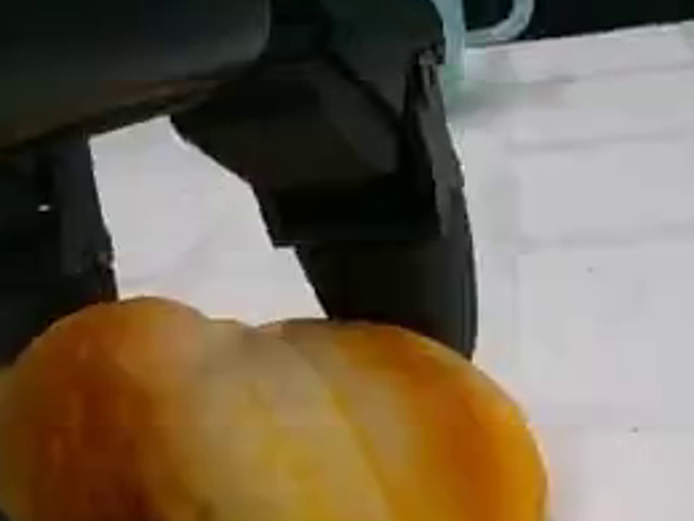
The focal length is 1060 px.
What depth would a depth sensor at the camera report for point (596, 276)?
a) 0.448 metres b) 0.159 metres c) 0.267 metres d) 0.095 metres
c)
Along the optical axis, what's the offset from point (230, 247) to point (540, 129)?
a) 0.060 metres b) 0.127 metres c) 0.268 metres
a)
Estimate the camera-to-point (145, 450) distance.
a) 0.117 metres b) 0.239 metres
a)
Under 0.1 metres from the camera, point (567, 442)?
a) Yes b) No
b)
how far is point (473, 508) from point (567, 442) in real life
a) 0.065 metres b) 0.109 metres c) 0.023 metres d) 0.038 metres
a)
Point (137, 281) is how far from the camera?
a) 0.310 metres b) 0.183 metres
a)
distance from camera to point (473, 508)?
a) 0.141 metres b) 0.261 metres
a)
